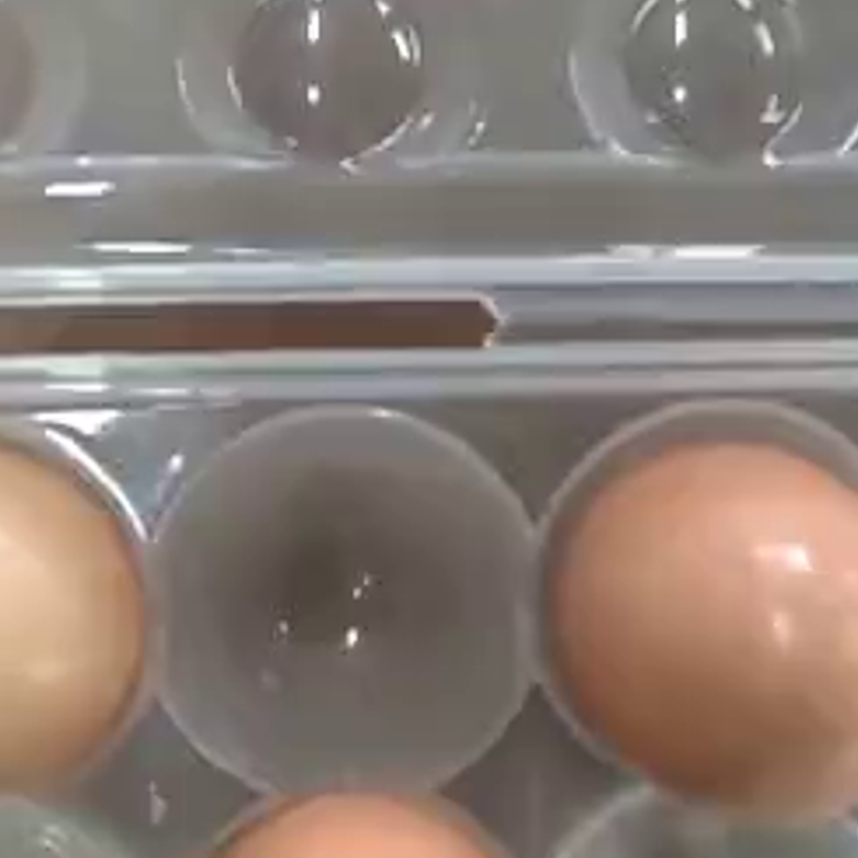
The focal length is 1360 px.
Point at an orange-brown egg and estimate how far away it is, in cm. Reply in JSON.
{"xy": [737, 604], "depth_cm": 15.0}
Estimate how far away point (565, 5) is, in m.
0.165
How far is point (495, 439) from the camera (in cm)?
16.4
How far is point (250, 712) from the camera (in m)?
0.171
